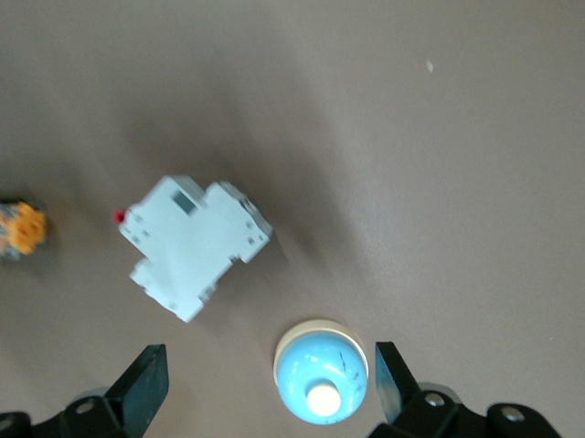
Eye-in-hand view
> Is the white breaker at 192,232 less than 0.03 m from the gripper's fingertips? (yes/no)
no
